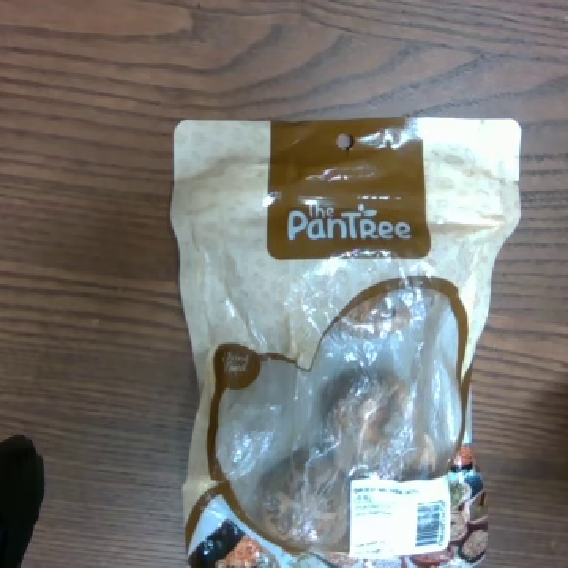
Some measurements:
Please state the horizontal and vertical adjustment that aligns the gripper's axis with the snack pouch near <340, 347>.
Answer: right by 1.7 centimeters; down by 5.2 centimeters
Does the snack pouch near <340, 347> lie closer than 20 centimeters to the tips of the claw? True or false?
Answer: true
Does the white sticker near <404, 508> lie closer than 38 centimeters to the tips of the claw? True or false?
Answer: true
